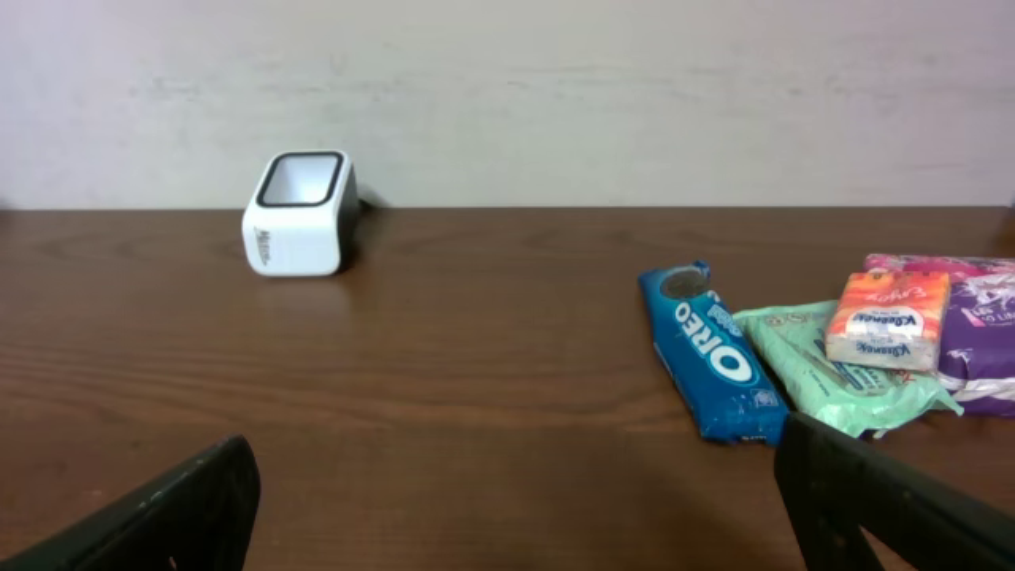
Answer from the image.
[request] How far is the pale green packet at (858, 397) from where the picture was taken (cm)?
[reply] 29.3 cm.
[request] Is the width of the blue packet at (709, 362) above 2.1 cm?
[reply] Yep.
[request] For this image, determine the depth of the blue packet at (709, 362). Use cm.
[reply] 32.6 cm.
